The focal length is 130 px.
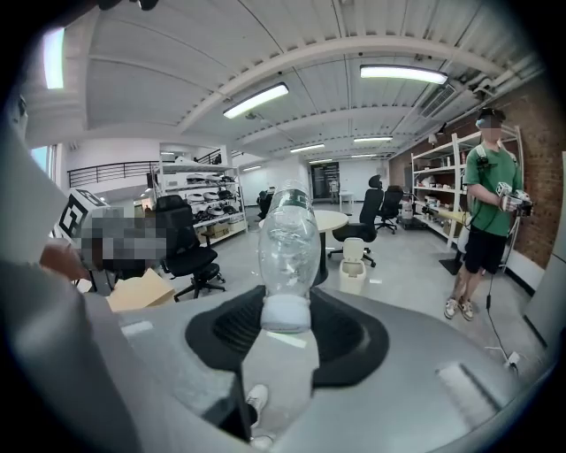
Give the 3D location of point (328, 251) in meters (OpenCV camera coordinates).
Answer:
(0.683, 0.456, 2.151)

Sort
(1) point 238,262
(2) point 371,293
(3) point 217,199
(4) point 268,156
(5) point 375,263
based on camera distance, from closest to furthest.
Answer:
(2) point 371,293 → (5) point 375,263 → (1) point 238,262 → (3) point 217,199 → (4) point 268,156

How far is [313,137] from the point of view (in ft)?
13.233

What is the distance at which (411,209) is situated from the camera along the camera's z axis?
2668 mm

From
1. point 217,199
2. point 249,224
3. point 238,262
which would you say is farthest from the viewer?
point 249,224

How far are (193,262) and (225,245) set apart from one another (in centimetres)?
179.8

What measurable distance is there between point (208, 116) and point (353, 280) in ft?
11.515

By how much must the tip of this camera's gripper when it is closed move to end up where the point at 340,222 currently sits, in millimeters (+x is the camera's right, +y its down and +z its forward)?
(485, -70, 1044)

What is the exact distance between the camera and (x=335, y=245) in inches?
92.37

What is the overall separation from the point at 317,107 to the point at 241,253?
336.9cm

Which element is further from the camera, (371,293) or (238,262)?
(238,262)

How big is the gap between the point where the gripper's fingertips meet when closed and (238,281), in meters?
1.724

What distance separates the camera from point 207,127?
244.8 centimetres

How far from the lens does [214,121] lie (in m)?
2.275

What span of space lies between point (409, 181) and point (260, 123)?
4.898m

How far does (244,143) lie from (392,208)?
428.8 cm

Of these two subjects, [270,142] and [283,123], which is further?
[270,142]

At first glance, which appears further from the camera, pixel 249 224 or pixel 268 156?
pixel 268 156

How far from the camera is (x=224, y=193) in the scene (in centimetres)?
295.1

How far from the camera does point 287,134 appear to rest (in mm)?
3554

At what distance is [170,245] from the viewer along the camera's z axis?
1.181 meters

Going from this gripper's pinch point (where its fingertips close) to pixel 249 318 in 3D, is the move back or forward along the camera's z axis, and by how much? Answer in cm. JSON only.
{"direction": "back", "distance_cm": 3.0}

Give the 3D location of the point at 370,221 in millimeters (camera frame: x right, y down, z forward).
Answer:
(1001, -33, 1456)

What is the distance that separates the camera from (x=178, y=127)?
196.3cm

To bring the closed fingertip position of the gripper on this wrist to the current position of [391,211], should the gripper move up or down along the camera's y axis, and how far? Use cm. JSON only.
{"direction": "up", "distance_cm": 34.1}

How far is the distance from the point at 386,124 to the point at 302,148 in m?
2.677

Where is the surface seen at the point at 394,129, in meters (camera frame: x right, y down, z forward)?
(3.168, -2.803, 2.808)
